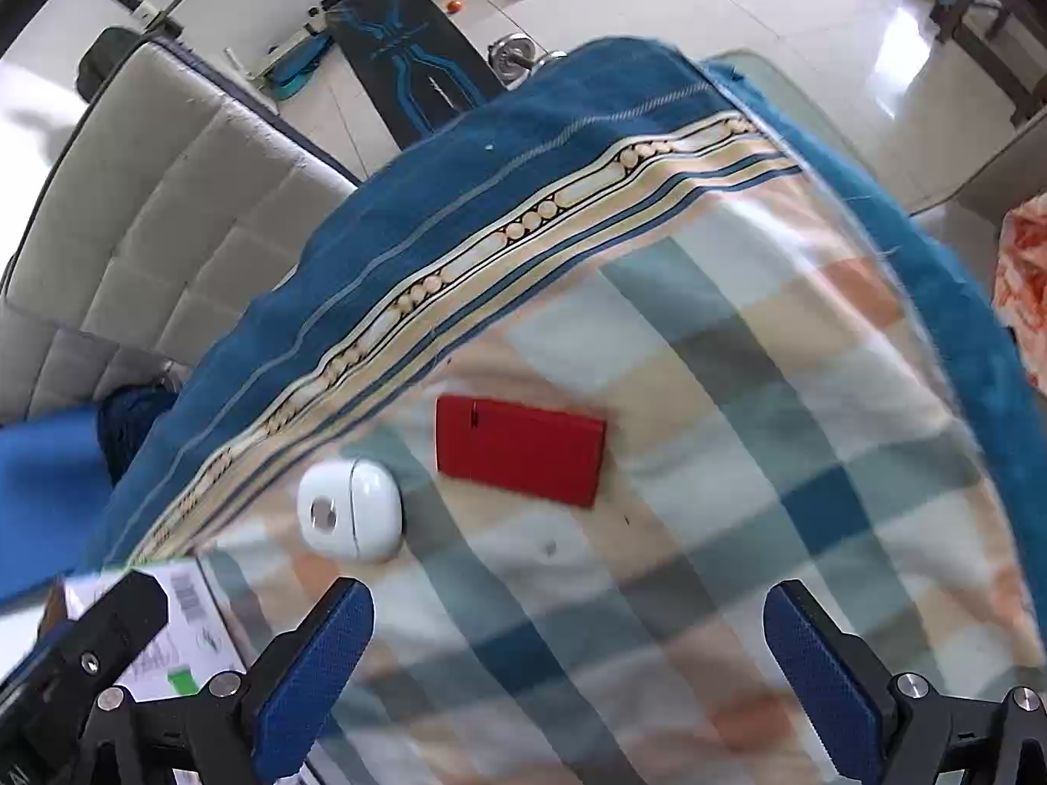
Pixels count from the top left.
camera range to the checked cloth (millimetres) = 170
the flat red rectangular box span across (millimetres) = 34
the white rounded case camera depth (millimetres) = 186
